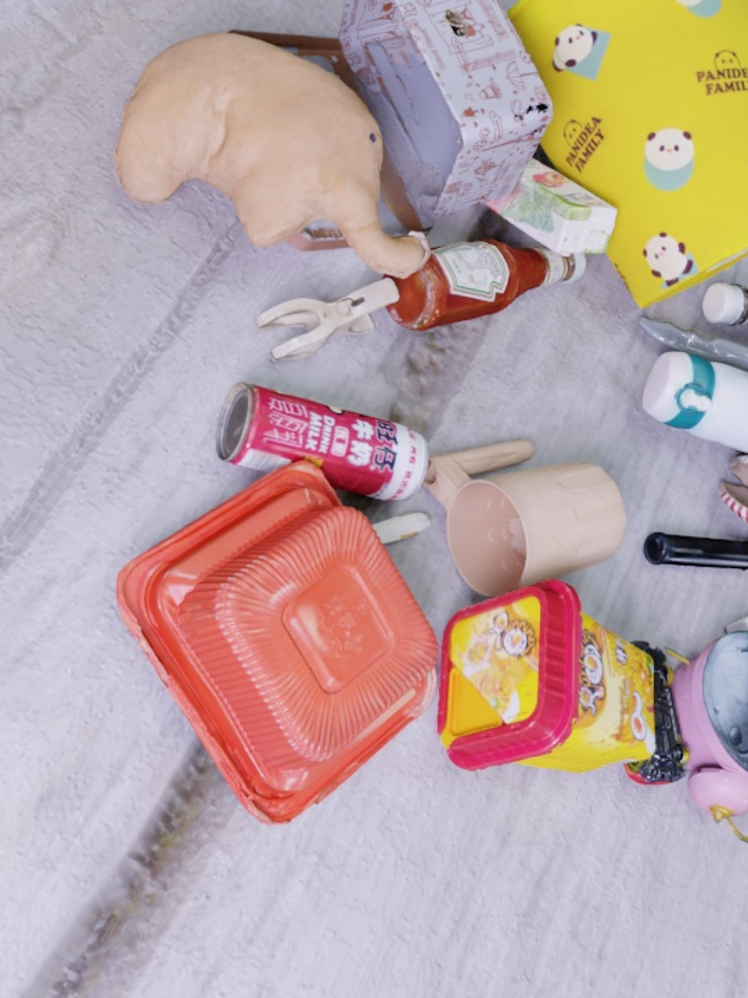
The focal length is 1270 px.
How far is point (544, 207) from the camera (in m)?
1.001
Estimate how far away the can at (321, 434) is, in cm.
84.4
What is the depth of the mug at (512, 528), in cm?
91.7
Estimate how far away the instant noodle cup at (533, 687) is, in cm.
85.1
